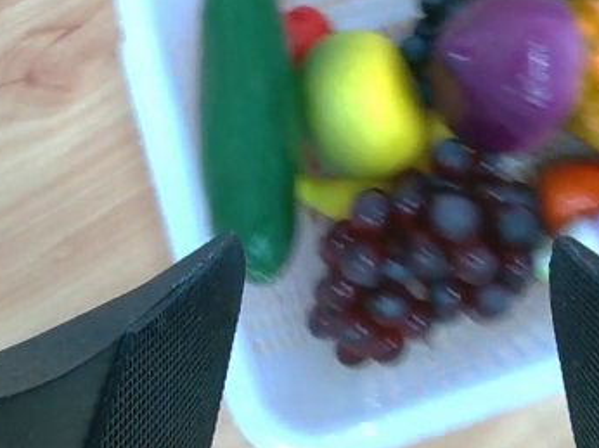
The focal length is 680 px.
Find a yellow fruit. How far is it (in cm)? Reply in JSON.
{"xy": [367, 120], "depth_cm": 31.0}
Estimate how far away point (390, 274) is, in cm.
30.1
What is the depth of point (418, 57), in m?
0.35
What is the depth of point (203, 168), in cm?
29.3
